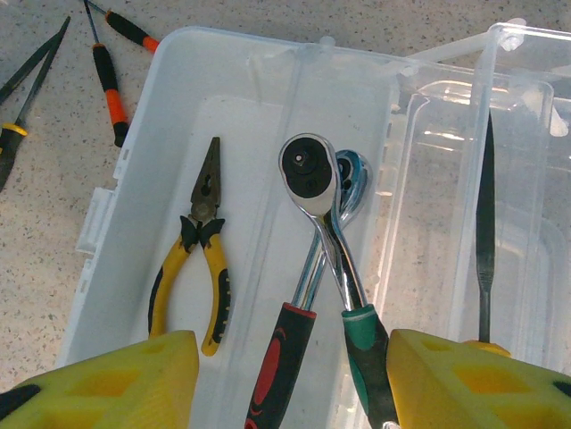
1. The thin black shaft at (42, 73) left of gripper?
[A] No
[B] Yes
B
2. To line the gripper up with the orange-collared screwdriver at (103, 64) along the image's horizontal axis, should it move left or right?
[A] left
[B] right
A
